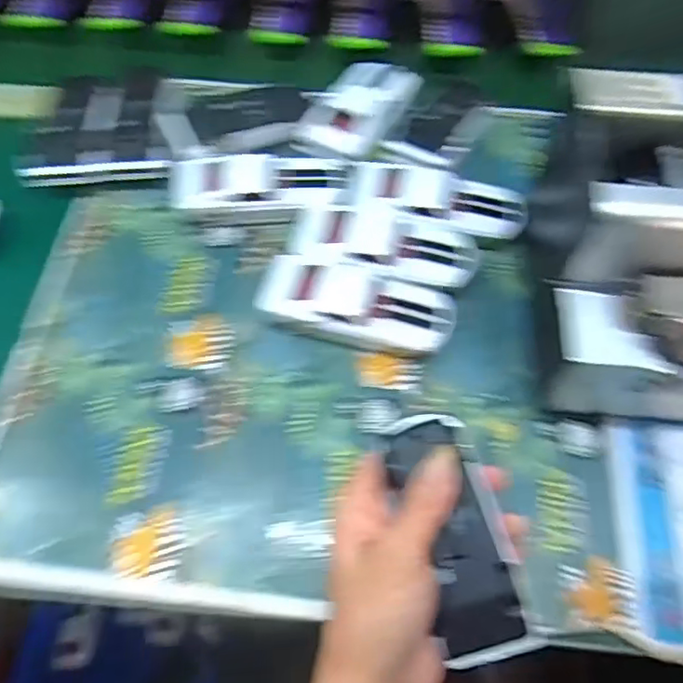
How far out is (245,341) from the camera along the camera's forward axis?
447 mm

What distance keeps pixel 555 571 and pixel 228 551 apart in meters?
0.205

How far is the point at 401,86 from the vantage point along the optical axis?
0.547 metres

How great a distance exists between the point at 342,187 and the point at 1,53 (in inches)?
14.81

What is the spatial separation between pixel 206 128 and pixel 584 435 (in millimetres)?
385

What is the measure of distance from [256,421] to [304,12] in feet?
1.411

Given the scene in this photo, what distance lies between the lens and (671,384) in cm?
37.5

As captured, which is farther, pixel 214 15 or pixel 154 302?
pixel 214 15

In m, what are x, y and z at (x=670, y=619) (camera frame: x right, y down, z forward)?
(0.198, 0.167, 0.359)

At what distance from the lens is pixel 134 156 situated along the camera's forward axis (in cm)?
48.8

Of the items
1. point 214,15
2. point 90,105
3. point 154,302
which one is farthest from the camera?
point 214,15

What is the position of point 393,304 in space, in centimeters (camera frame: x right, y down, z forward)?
(3.7, -2.6, 43.0)

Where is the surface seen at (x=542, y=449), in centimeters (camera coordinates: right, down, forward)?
(13.8, 7.4, 41.1)

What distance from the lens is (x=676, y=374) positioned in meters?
0.361

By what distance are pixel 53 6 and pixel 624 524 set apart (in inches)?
26.83

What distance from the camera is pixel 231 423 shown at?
0.418m

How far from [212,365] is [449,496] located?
20.5cm

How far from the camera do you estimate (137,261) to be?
477mm

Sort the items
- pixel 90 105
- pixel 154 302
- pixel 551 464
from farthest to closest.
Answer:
pixel 90 105 > pixel 154 302 > pixel 551 464

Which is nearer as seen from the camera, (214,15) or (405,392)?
(405,392)

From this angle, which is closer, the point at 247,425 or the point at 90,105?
the point at 247,425

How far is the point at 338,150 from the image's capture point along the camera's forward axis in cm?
50.7

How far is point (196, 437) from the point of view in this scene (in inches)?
16.20
